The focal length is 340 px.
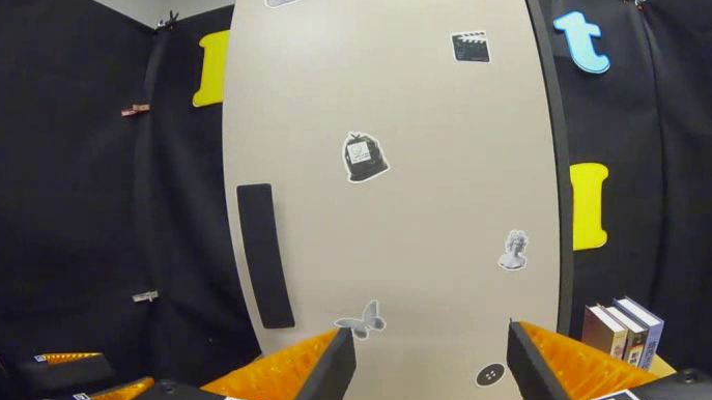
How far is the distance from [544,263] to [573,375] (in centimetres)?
28.1

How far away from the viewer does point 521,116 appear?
0.310 meters

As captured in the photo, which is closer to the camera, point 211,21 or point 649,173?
point 649,173

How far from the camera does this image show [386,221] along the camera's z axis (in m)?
0.305

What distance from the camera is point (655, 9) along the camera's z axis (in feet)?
1.918

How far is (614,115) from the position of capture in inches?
29.22

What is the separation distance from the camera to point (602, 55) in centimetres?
73.0

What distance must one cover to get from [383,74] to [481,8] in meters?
0.156

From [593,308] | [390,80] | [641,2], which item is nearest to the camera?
[390,80]

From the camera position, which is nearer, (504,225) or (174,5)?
(504,225)

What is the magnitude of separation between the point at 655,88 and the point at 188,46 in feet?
5.148

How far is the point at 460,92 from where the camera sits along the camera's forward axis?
0.304 meters

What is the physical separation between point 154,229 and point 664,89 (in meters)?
1.694

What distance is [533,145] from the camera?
31.2cm

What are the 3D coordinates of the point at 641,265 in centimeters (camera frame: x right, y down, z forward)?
(87.4, 26.1, 74.2)

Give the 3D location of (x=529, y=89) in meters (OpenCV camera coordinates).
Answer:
(0.186, -0.138, 0.309)

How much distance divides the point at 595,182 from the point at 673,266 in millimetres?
423

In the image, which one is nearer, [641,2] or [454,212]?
[454,212]

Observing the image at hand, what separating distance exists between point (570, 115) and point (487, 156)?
700 millimetres

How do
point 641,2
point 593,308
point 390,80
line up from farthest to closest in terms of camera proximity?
point 641,2 > point 593,308 > point 390,80

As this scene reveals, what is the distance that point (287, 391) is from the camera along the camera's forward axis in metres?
0.093

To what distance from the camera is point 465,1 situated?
0.297 metres

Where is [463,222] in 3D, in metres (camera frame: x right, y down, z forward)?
(0.104, 0.026, 0.311)
